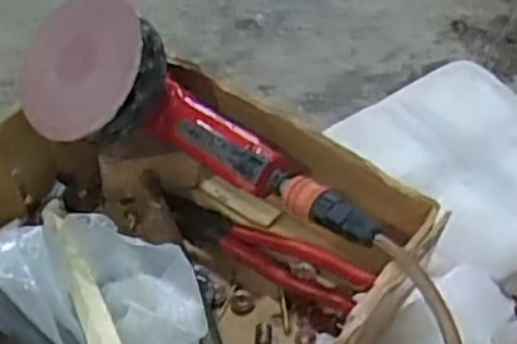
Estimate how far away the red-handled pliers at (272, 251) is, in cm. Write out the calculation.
Opposite edges: (169, 203), (367, 291)
Actual span across the view ≈ 17.9 cm
Apparent span = √((367 - 169)² + (291 - 203)²) = 217 px
Focal length ≈ 740 px
Depth = focal length × actual span / apparent span = 740 × 17.9 / 217 = 61.0 cm
